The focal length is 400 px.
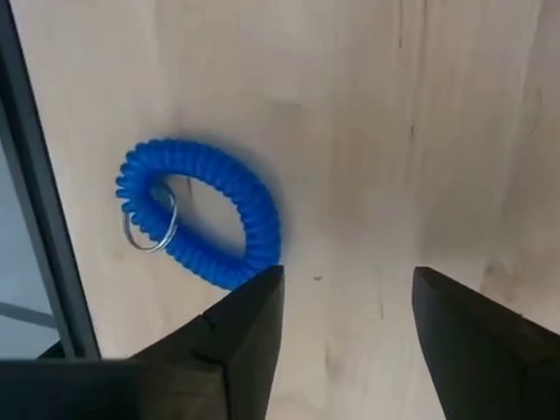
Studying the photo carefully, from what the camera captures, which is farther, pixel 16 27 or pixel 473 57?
pixel 16 27

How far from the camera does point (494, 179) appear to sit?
10.2 centimetres

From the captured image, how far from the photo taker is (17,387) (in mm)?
39

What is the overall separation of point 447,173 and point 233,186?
0.06m

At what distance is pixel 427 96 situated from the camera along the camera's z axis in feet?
0.33

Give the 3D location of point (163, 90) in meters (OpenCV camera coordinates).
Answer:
(-0.036, -0.037, 0.127)

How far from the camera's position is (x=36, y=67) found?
0.14 m

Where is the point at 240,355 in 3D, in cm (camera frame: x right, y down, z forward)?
(-0.6, 2.4, 6.6)

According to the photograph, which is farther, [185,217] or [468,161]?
[185,217]

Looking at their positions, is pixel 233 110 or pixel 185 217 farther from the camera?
pixel 185 217

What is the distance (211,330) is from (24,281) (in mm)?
165

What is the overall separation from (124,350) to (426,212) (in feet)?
0.48

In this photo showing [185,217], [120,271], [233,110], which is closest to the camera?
[233,110]

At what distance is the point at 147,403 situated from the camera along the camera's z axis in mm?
39

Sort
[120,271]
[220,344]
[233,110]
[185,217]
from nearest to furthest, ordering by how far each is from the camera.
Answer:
[220,344], [233,110], [185,217], [120,271]

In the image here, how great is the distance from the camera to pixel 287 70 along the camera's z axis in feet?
0.36

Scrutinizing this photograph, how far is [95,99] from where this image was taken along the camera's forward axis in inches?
5.42

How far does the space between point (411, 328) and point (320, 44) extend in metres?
0.09

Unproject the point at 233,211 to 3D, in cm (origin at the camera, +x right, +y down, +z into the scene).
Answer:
(-1.5, 0.0, 13.5)

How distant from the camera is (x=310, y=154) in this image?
0.12 metres

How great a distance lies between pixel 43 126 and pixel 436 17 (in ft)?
0.44

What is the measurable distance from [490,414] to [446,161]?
63 mm

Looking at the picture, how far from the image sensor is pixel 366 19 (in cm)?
9.9
